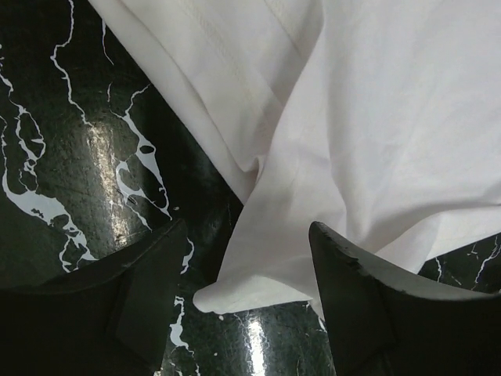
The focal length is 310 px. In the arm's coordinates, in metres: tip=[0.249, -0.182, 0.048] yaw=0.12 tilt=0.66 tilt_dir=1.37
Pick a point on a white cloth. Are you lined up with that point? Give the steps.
White cloth: at (348, 115)
Going straight down, the gripper lands at: (238, 215)
Offset right in the picture: about 0.072 m
Offset up in the picture: about 0.055 m
Picture right, in the arm's axes = (cos(yaw), sin(yaw)) = (cos(0.12), sin(0.12)) = (0.993, 0.120)
Picture up, in the arm's axes = (-sin(yaw), cos(yaw)) = (-0.120, 0.993)
Move = offset right * picture right + offset up * picture up = 0.072 * (0.993, 0.120) + 0.055 * (-0.120, 0.993) = (0.065, 0.063) m
Target = tip + move = (0.249, -0.182) + (0.065, 0.063) = (0.314, -0.119) m
Length of the move = sqrt(0.065^2 + 0.063^2) = 0.091 m
Lined up (within 0.02 m)? 0.091 >= 0.02, so no
